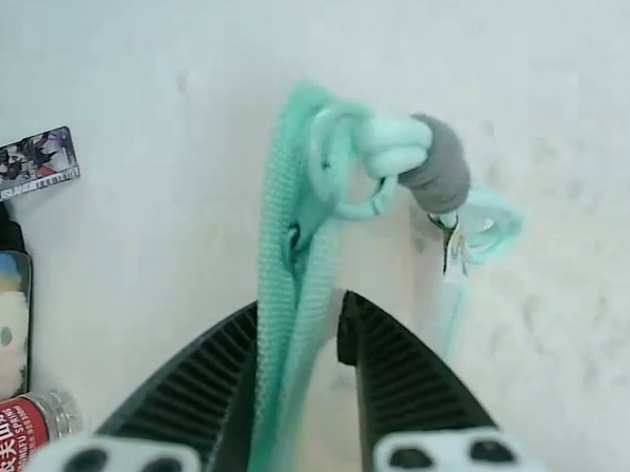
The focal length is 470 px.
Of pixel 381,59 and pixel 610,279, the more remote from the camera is pixel 381,59.
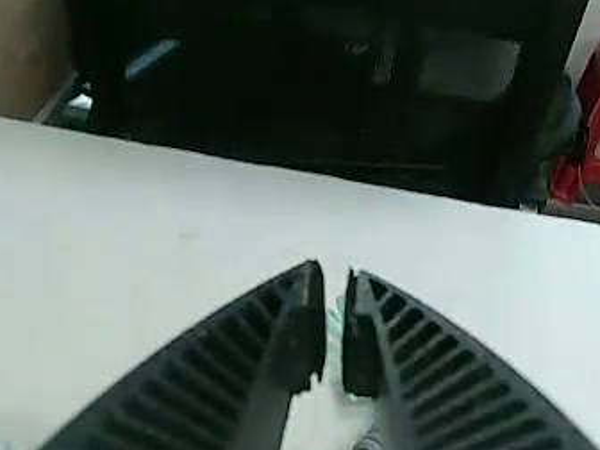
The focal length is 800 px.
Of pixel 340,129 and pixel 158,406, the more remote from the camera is pixel 340,129.
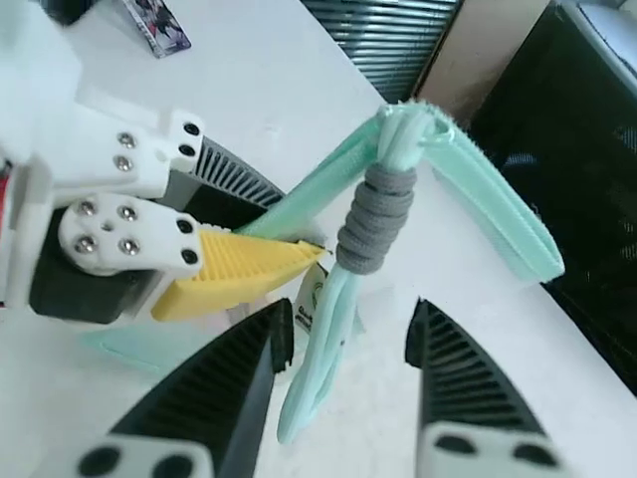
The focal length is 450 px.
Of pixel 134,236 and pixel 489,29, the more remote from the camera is pixel 489,29.
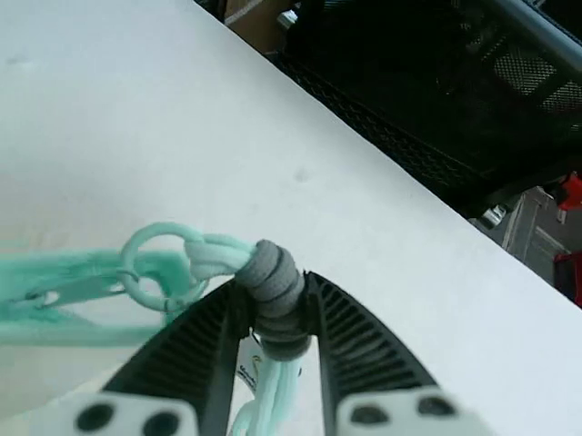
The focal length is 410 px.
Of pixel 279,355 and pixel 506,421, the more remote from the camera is pixel 506,421.
